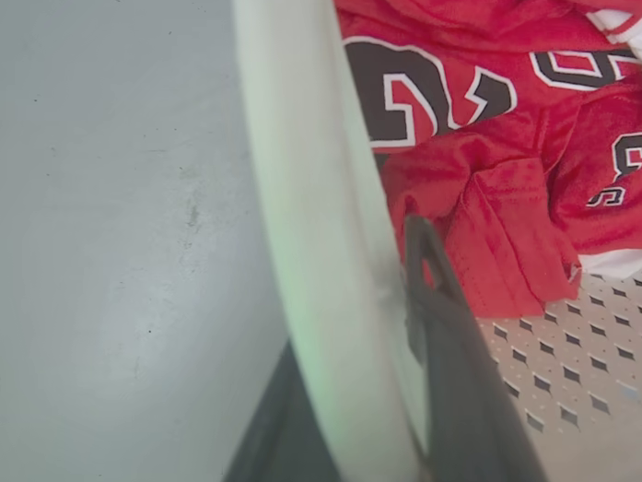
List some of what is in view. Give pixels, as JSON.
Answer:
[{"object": "smooth white side handle", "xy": [299, 160]}]

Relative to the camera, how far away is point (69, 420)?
1.159ft

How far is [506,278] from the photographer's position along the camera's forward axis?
0.215 metres

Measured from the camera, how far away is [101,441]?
355mm

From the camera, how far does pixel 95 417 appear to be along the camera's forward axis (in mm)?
351

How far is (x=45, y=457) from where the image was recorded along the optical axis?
0.359 metres
